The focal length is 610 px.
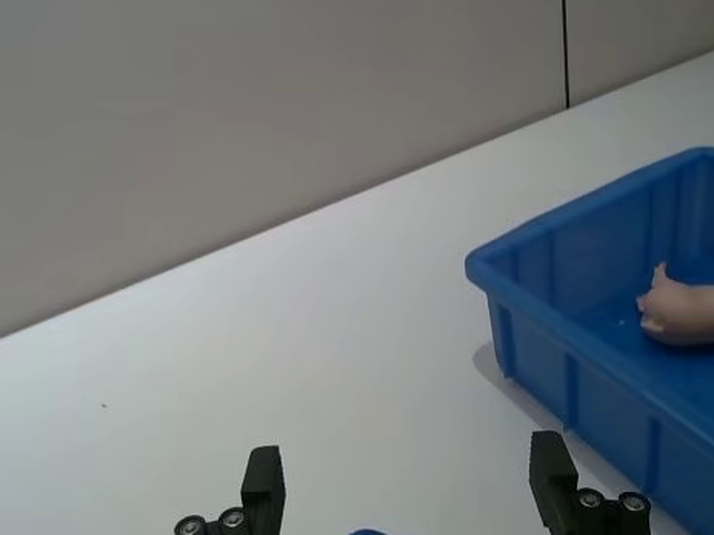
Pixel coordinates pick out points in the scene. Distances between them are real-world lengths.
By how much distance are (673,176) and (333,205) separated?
0.286 metres

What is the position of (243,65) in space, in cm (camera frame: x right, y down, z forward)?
(-8.8, -15.9, 47.4)

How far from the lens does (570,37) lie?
0.596m

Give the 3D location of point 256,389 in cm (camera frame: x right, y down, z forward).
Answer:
(-6.0, 7.3, 36.6)

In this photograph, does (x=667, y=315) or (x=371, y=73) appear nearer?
(x=667, y=315)

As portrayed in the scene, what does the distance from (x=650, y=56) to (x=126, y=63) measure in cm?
53.8

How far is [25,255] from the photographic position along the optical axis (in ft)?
1.527

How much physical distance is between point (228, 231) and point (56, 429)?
214 mm

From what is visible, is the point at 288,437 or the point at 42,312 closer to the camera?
the point at 288,437

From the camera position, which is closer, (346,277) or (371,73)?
(346,277)

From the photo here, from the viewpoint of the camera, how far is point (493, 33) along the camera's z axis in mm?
557

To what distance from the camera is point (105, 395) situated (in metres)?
0.392

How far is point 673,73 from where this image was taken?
637mm

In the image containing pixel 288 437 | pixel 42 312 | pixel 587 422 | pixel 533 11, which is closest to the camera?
pixel 587 422

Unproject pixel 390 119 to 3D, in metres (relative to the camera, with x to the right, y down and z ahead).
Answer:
(0.030, -0.135, 0.550)

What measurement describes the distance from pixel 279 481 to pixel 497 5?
501 millimetres

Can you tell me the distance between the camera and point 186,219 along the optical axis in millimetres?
508

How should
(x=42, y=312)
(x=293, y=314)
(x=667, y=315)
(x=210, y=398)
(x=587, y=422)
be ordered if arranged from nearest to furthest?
(x=587, y=422) → (x=667, y=315) → (x=210, y=398) → (x=293, y=314) → (x=42, y=312)

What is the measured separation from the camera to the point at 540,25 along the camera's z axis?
1.889ft

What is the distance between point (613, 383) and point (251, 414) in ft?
0.665

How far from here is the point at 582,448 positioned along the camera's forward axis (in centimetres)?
28.5

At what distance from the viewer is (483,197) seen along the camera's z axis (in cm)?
49.6

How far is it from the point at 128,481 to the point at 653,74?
656mm
